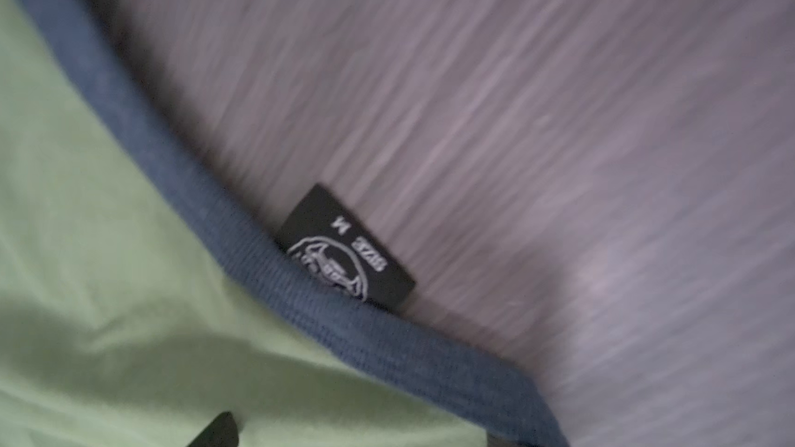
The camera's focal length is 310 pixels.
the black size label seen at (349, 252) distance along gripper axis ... 16 millimetres
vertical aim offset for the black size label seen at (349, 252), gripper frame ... 47 millimetres up
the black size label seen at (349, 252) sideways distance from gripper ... 8 millimetres left
